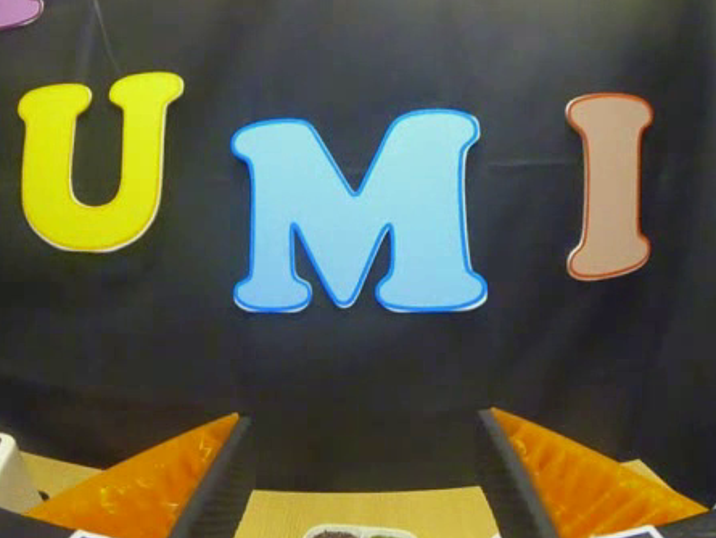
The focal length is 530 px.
### Give me the range from the camera to the spot at pixel (232, 248).
69.3 centimetres

### Range to the spot at pixel (449, 153)?
67.9 centimetres

### delta depth the spot at pixel (522, 287) vs the spot at pixel (179, 451)?
57.6 centimetres

### Could you estimate how far the spot at pixel (596, 216) is from the camera?
69.5 centimetres

### Estimate, in the real 3D scene, the distance from the spot at pixel (179, 451) to the spot at pixel (300, 166).
59.6 centimetres

### Could you estimate how far the spot at pixel (300, 166) is from the camera?
68.0 centimetres

